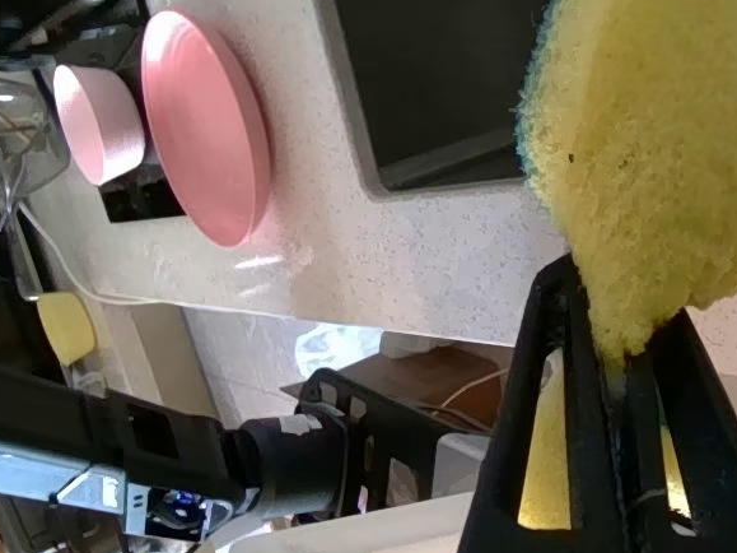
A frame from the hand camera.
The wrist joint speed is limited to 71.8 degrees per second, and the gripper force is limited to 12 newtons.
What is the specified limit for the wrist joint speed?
71.8 degrees per second.
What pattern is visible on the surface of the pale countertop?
The countertop has a pattern of fine speckles.
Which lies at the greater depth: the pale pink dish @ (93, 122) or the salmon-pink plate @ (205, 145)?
the pale pink dish
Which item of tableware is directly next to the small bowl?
A pink plate.
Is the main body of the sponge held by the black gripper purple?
No, it is yellow.
